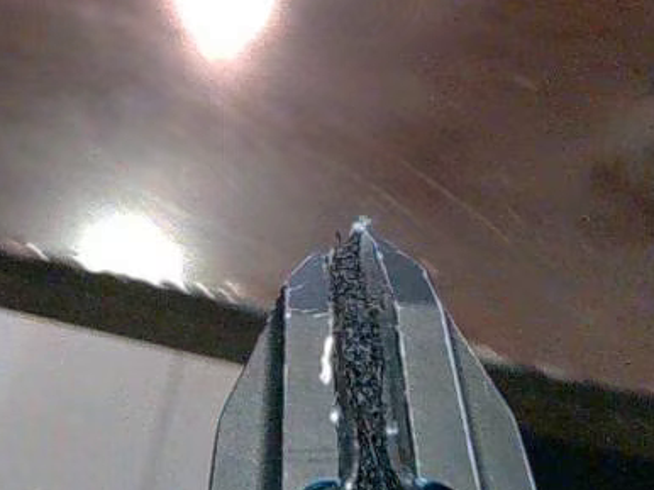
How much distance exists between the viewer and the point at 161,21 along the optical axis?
264 millimetres

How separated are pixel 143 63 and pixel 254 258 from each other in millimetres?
95

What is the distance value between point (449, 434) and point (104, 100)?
0.643 ft

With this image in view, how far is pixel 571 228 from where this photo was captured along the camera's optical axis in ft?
0.775

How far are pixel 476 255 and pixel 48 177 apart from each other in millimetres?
137

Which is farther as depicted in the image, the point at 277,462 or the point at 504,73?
the point at 504,73

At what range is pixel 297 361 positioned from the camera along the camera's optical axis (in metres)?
0.081

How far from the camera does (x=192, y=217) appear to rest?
21.0 centimetres

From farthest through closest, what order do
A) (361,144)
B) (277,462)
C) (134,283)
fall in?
(361,144), (134,283), (277,462)

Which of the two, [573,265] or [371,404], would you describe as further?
[573,265]

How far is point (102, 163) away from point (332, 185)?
7.5 cm

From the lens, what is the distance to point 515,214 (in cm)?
23.6

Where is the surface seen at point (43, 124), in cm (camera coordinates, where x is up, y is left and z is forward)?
(4.0, 9.5, 22.1)

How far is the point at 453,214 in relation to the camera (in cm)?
23.1

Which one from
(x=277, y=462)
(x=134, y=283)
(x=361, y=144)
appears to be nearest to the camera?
(x=277, y=462)

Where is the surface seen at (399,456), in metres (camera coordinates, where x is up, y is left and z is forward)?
(-0.021, -0.007, 0.070)

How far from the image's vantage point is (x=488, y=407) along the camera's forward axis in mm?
76

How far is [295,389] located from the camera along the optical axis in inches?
3.05

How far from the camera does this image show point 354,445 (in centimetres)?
7.1

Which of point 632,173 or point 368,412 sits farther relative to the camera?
point 632,173

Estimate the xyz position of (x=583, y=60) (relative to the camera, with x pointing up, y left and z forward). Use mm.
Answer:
(78, -107, 292)

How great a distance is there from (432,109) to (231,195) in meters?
0.089

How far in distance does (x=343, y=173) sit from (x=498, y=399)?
6.31 inches
